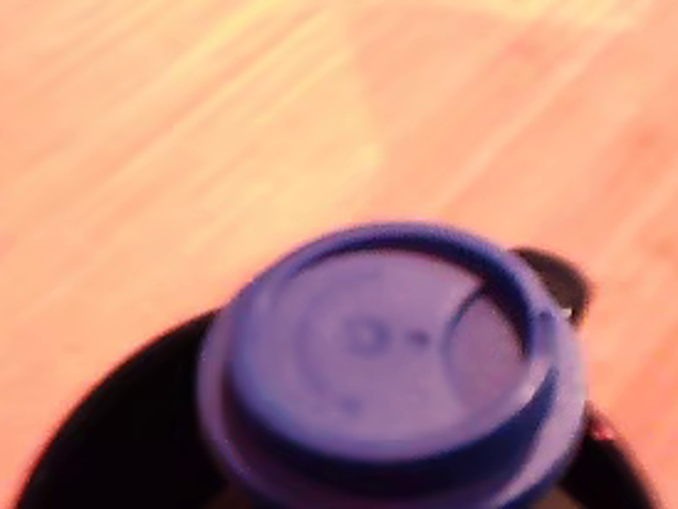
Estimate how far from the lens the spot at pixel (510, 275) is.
102 mm.
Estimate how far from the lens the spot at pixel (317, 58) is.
297 mm.
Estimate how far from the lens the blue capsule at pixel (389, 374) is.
96 mm.
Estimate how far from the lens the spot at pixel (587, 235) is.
275 mm.
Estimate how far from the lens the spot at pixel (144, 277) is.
256 mm.
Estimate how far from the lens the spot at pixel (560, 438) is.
95 mm.
